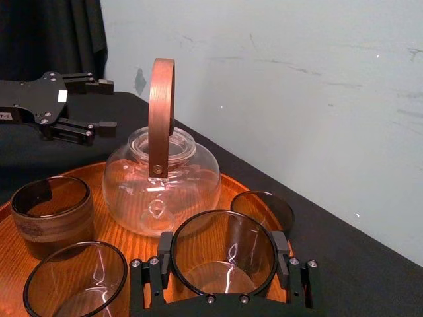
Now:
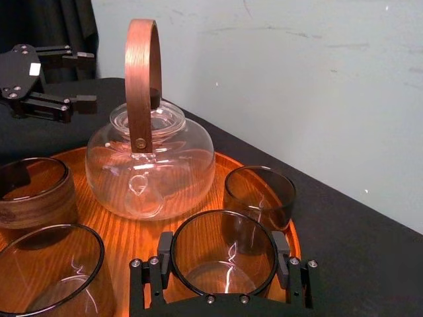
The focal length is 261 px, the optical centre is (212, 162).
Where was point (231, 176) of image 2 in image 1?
[237, 199]
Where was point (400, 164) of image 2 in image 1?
[389, 192]
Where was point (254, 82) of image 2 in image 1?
[257, 109]
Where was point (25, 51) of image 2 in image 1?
[53, 79]
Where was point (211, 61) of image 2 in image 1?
[217, 86]
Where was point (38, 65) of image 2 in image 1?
[65, 91]
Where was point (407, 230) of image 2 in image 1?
[394, 253]
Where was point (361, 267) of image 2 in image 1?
[351, 287]
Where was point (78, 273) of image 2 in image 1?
[97, 284]
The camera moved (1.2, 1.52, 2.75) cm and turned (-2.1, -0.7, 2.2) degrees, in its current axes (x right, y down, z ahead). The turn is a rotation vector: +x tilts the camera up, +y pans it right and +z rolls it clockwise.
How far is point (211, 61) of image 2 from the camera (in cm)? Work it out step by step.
In image 1: (217, 86)
Lens distortion: small
Corrected for the turn = (217, 86) rotated by (2.1, 0.7, -2.2) degrees = (217, 75)
Shift in y = 75 - 61 = 14 px
Pixels from centre = 75 - 162 = -87 px
Depth = (focal length * move down - pixels from centre * move ahead) / shift = (261 * 1.52 - (-87) * 2.75) / 14 = (396.72 - (-239.25)) / 14 = 635.97 / 14 = 45.4 cm
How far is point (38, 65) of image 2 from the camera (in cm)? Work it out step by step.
In image 1: (65, 91)
Lens distortion: small
Corrected for the turn = (65, 91) rotated by (2.1, 0.7, -2.2) degrees = (65, 87)
Shift in x = 65 - 38 = 27 px
Pixels from centre = 65 - 212 = -147 px
Depth = (focal length * move right - pixels from centre * move ahead) / shift = (261 * 1.2 - (-147) * 2.75) / 27 = (313.2 - (-404.25)) / 27 = 717.45 / 27 = 26.6 cm
